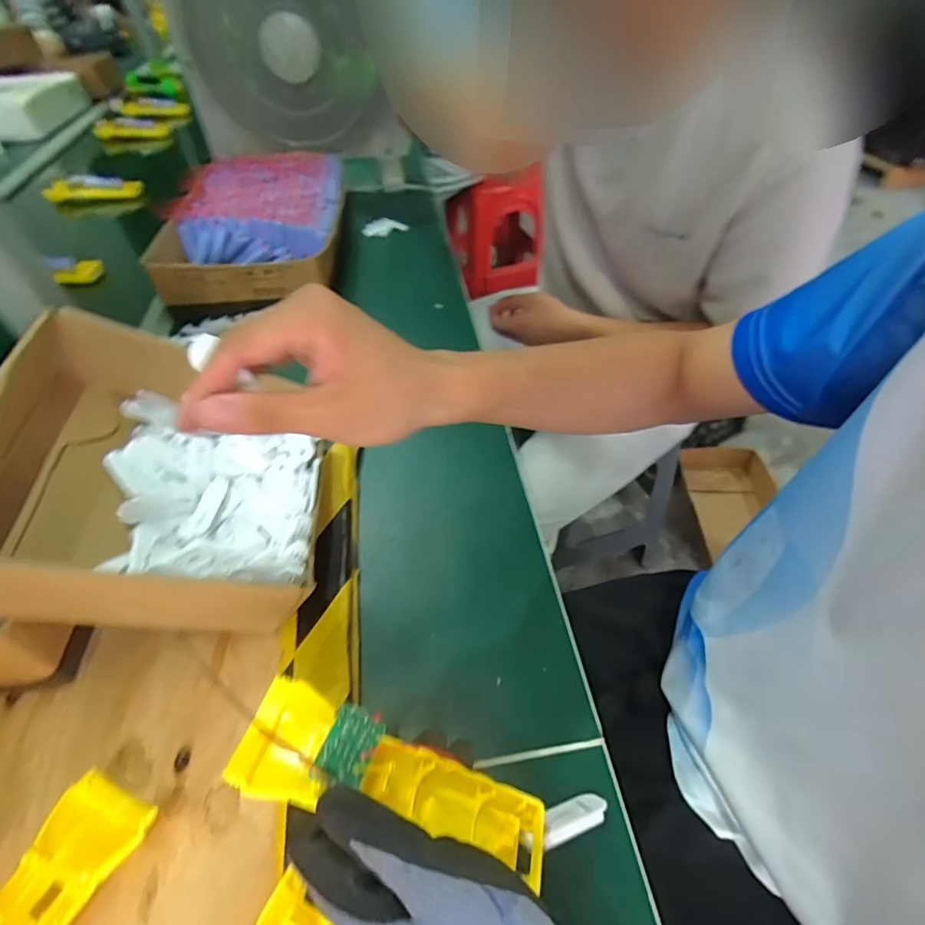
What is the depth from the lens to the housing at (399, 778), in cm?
25.3
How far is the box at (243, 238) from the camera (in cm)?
74.3
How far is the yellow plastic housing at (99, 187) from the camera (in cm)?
95.0
